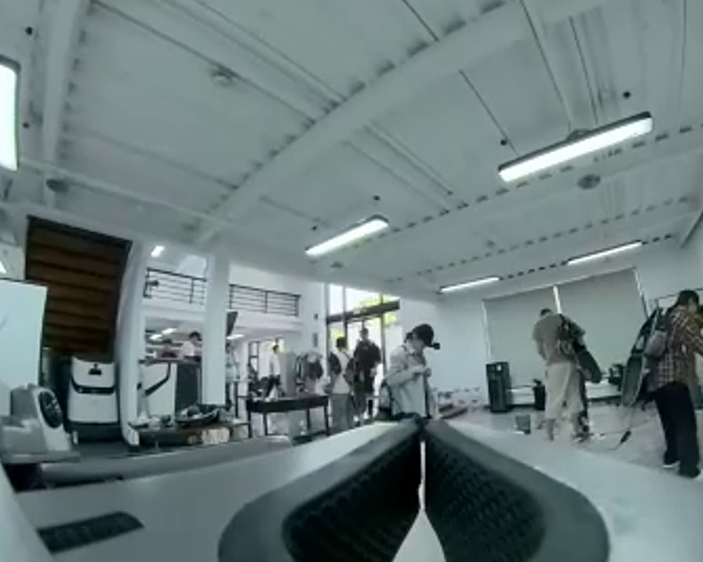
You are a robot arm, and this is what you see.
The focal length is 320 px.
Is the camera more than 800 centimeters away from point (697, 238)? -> No.
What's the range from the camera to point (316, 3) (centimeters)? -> 135.0
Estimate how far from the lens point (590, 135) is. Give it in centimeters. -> 167.7
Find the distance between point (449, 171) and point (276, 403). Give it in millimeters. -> 3315
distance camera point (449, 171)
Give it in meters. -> 2.777
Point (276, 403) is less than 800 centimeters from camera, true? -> Yes.
